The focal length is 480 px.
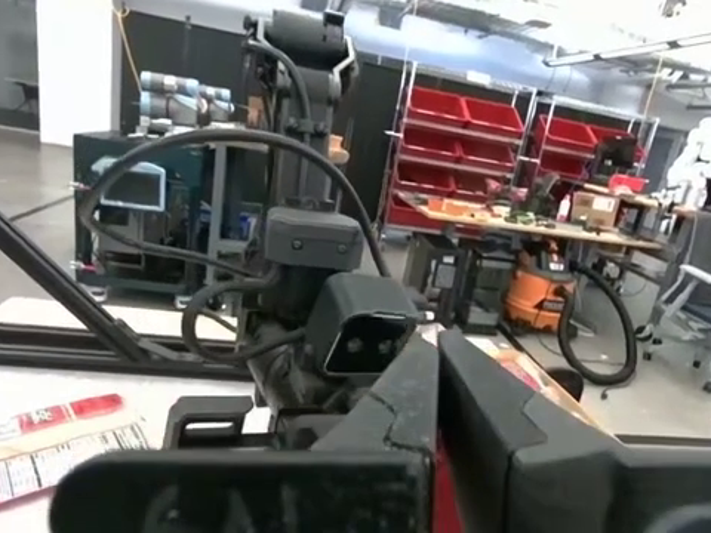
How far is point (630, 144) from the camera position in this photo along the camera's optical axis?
4105 mm

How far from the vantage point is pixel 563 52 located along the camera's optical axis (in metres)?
4.777

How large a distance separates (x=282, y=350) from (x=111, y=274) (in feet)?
8.484

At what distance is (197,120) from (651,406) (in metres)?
2.802

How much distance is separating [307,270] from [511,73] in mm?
5212

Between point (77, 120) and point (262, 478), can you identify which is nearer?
point (262, 478)

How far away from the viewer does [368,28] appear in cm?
449.3

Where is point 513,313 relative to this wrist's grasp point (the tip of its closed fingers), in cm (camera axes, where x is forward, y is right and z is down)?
(294.5, 101.4, 28.6)

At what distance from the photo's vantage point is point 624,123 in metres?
4.686

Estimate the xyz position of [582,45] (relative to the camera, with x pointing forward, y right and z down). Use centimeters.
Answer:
(465.3, 229.1, -222.9)

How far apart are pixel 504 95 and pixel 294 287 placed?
472.0 cm

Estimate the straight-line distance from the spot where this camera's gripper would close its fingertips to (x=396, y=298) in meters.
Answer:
0.136

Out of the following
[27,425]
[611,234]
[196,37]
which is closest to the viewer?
[27,425]

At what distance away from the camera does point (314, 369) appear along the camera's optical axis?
24.3 centimetres

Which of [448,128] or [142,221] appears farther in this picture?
[448,128]

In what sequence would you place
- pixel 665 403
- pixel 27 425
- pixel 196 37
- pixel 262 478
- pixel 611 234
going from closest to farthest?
pixel 262 478 → pixel 27 425 → pixel 665 403 → pixel 611 234 → pixel 196 37

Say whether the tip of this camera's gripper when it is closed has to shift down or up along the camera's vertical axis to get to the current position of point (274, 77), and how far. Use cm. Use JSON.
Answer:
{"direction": "up", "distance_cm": 16.3}

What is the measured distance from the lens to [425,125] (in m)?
3.998

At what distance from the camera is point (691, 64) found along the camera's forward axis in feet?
15.087

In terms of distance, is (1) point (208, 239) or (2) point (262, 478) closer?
(2) point (262, 478)

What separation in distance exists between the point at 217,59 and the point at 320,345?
454.7 centimetres

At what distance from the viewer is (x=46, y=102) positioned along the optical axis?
475.5cm

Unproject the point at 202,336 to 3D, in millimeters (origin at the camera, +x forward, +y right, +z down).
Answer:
(636, -199, 92)

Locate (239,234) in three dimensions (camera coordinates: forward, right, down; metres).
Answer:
(2.921, -0.694, -0.190)

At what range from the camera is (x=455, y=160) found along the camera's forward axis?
13.103 ft

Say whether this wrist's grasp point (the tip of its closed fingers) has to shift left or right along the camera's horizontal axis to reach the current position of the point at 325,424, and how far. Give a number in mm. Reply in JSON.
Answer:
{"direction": "left", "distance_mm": 30}

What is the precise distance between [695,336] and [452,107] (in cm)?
256.9
